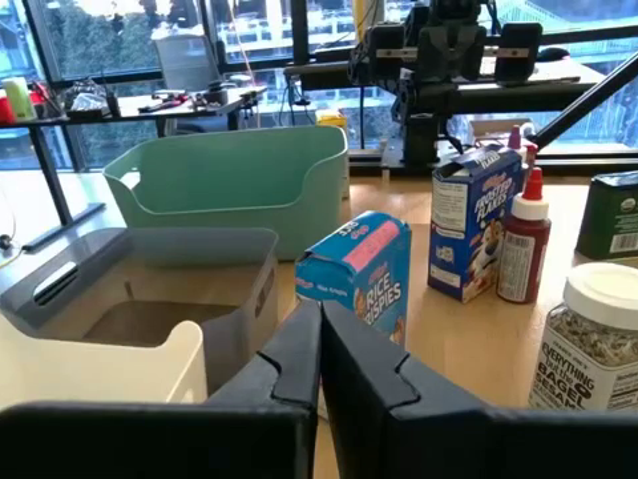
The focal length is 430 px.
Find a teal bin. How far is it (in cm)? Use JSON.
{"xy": [253, 178], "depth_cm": 60.9}
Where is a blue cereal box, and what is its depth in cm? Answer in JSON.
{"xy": [477, 180], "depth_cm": 34.5}
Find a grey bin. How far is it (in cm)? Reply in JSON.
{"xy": [134, 280], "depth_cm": 45.2}
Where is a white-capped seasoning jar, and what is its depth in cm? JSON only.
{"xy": [608, 339], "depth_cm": 21.0}
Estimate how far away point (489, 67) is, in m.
0.56
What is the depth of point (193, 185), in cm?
62.3
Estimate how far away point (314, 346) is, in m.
0.08
